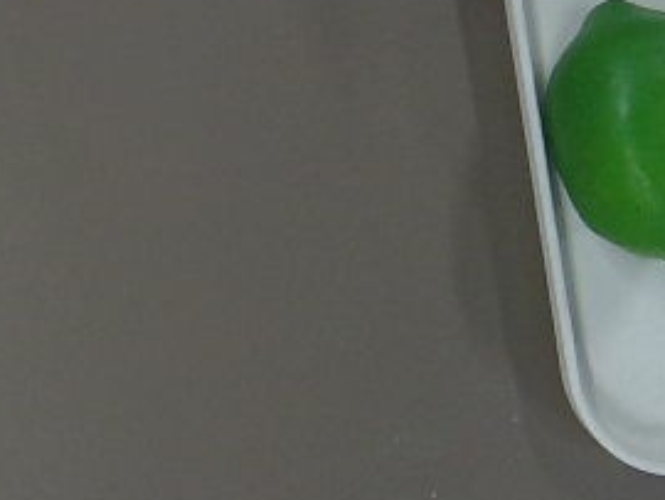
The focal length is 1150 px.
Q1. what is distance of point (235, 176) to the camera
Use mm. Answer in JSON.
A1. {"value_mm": 322}

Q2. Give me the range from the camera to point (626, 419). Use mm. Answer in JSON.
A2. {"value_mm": 359}

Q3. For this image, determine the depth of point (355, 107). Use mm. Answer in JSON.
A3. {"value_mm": 330}

